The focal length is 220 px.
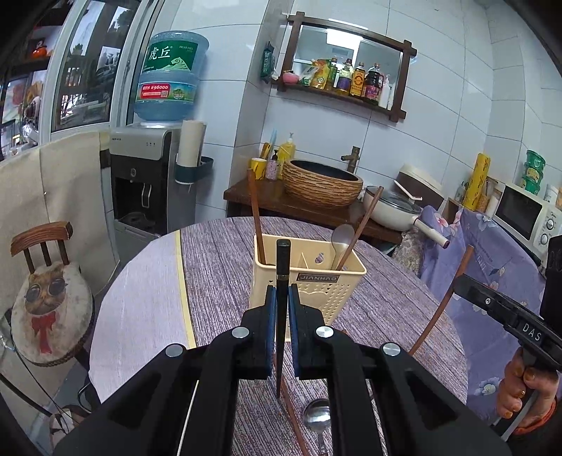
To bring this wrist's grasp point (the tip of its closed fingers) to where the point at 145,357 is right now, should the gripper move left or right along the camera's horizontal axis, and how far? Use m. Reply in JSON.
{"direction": "left", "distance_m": 0.192}

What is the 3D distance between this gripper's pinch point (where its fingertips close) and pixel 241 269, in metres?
0.333

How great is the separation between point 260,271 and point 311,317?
15.0 centimetres

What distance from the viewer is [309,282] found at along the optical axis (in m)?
0.252

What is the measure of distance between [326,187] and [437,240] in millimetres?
497

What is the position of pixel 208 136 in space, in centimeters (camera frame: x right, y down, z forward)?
(-32.1, -43.3, 83.4)

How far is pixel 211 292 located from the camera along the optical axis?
0.376 meters

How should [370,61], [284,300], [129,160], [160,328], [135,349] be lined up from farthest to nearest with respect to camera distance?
1. [370,61]
2. [129,160]
3. [160,328]
4. [135,349]
5. [284,300]

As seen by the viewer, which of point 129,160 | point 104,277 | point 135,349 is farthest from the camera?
point 104,277

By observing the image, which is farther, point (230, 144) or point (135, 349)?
point (230, 144)

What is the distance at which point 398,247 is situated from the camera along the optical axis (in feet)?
2.780

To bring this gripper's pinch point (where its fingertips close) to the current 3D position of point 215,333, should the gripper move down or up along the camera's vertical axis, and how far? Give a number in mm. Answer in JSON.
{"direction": "down", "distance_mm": 117}

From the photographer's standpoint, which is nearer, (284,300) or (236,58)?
(284,300)

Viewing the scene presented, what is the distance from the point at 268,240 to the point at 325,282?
0.313ft

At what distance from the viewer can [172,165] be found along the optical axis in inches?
26.76

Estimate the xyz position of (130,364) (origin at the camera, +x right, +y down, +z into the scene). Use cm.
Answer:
(-21.0, 17.9, 20.3)

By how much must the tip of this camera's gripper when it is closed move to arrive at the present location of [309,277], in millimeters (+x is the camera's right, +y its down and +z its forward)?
(33, 14, 116)

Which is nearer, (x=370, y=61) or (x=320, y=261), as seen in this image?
(x=320, y=261)

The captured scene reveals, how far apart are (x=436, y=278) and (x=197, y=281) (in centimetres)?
90.3

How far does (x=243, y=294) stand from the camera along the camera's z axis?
39.1 cm

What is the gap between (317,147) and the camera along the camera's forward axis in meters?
1.155

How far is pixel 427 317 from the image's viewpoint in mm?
409

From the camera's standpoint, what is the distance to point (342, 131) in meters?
1.087

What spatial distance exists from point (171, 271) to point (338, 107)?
1.156 m

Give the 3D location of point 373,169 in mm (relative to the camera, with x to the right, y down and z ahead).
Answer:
(541, -389, 1150)

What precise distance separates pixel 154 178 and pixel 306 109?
0.885 meters

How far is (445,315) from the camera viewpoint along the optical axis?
1.370 feet
